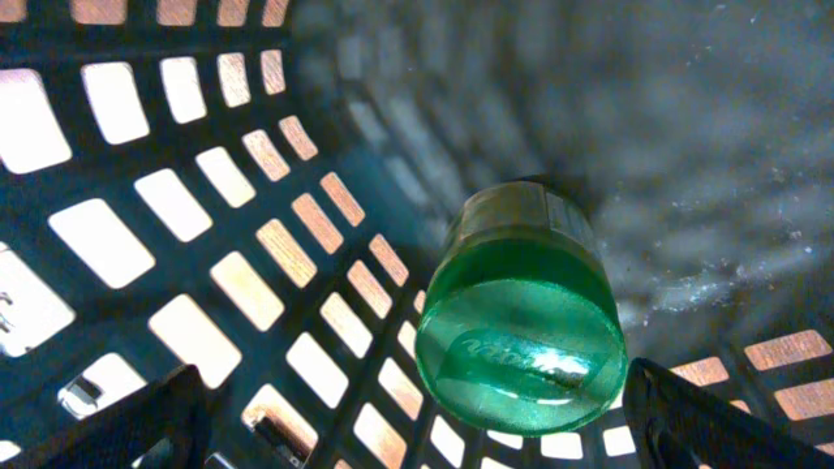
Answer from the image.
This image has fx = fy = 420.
Input: what correction lines the end effector up with the matt plastic basket @ (196, 194)? horizontal and vertical
In m, please. Leave out the unit. Positive means right and down.
Output: [-0.066, -0.028]
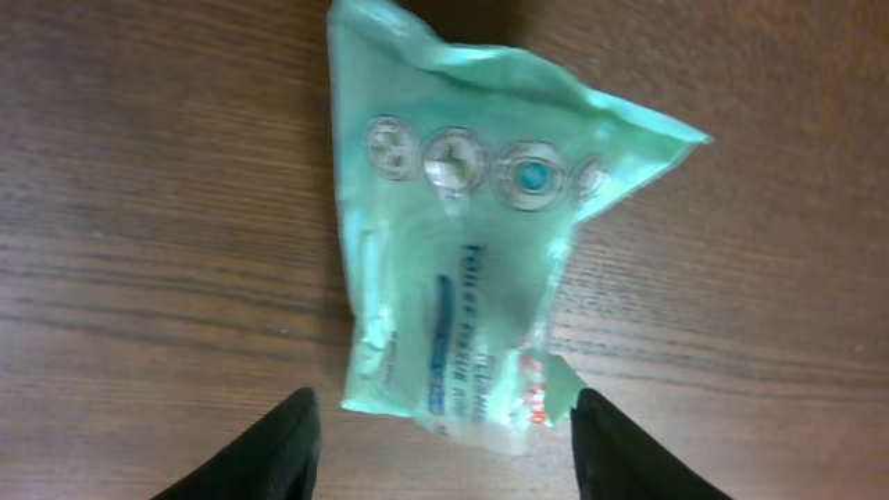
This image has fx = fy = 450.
Input: what correction lines the end effector up with the green packet @ (472, 250)? horizontal and vertical
In m, please. Leave out the unit. Use signs: + is right and down.
Output: [+0.007, -0.030]
